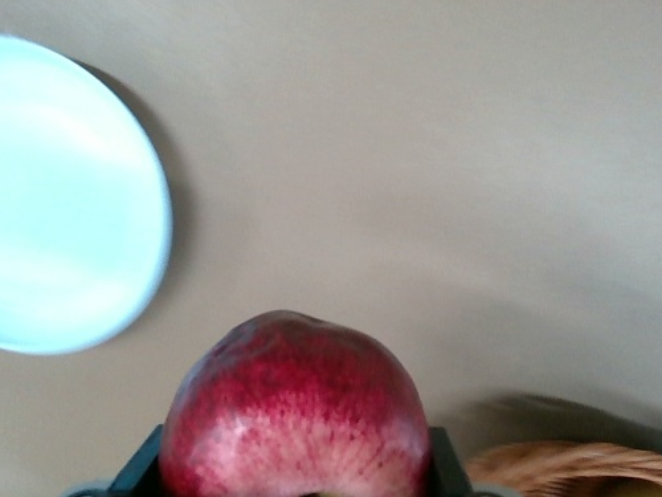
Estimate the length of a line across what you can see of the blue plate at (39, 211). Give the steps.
True span ≈ 19.6 cm
Opposite edges: (38, 45), (38, 353)
Span in the image = 353 - 45 = 308 px
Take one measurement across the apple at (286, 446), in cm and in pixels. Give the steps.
True span ≈ 6.7 cm
Opposite edges: (160, 446), (429, 446)
Span in the image = 429 - 160 = 269 px
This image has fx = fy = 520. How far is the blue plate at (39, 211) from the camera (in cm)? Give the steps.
Distance = focal length · true span / span in the image = 520 · 19.6 / 308 = 33.1 cm
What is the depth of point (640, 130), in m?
0.321
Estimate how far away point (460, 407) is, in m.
0.380
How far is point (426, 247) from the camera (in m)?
0.346
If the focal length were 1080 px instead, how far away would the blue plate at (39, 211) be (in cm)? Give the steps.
Distance = focal length · true span / span in the image = 1080 · 19.6 / 308 = 68.7 cm
